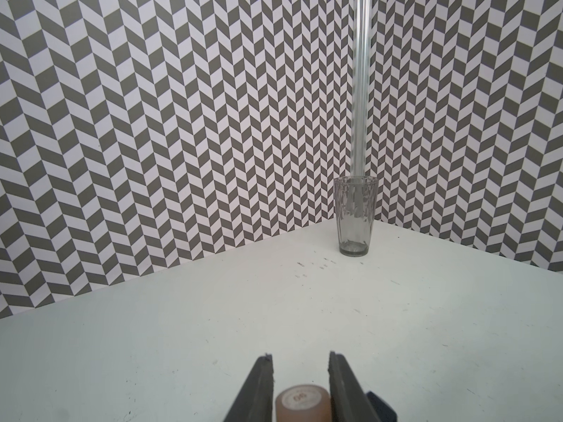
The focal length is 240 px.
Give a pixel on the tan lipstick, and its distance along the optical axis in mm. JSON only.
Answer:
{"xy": [302, 402], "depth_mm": 66}

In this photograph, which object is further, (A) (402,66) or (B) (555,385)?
(A) (402,66)

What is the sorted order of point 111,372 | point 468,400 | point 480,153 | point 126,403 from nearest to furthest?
point 468,400
point 126,403
point 111,372
point 480,153

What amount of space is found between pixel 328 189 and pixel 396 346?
47.3 centimetres

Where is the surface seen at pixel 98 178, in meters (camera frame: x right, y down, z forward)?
(-0.311, -0.049, 0.422)

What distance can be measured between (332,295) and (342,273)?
0.201ft

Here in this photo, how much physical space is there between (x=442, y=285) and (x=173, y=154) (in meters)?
0.509

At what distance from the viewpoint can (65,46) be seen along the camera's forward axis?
379 millimetres

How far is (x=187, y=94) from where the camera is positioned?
46.3 cm

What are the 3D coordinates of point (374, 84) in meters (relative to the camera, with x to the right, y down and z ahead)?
(0.249, -0.310, 0.632)

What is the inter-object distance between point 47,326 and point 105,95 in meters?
0.337

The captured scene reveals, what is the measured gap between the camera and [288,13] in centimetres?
53.0

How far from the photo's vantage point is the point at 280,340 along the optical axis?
10.64 inches

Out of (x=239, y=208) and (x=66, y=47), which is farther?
(x=239, y=208)

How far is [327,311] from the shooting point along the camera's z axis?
1.011 feet

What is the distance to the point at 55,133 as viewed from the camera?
0.388 meters

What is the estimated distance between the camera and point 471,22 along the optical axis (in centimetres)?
45.1

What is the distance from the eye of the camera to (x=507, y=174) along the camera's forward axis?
43.8 centimetres
